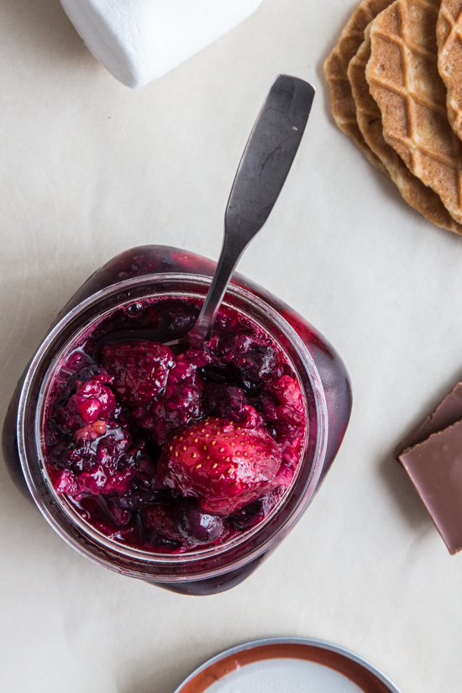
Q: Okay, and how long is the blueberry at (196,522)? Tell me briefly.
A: 0.013 metres, roughly.
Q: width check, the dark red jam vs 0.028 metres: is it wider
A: Yes
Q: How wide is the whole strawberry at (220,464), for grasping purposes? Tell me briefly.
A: Looks like 0.023 metres.
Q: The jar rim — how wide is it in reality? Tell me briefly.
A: 0.081 metres
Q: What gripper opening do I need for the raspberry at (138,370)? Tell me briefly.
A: Just about 0.017 metres.
